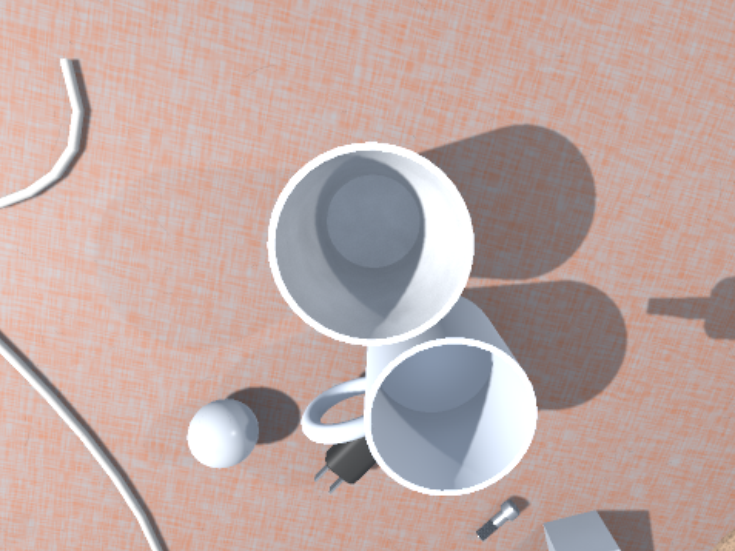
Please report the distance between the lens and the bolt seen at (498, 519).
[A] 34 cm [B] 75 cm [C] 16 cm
A
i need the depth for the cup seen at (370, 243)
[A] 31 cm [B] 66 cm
A
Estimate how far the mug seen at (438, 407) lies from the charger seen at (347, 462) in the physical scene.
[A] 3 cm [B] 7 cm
B
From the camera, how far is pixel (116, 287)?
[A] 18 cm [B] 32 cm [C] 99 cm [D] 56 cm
B
